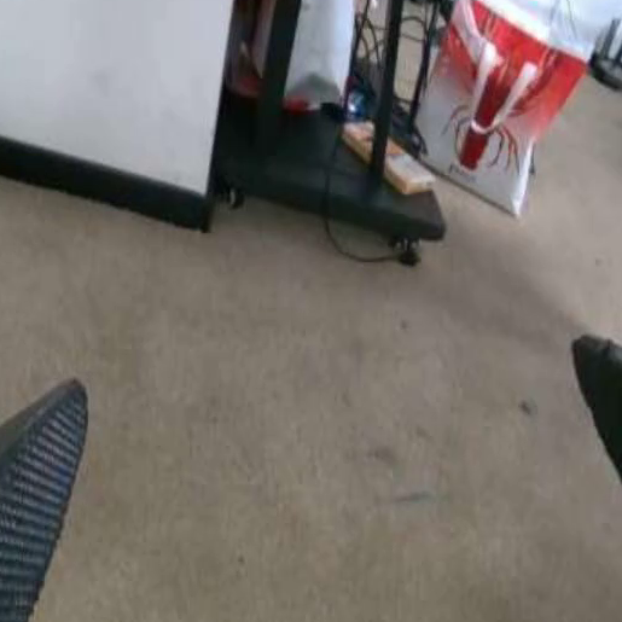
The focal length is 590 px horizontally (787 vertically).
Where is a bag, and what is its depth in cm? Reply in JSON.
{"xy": [504, 80], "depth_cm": 122.0}
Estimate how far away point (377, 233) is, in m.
1.089
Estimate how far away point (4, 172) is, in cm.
88.1
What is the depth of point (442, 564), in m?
0.639
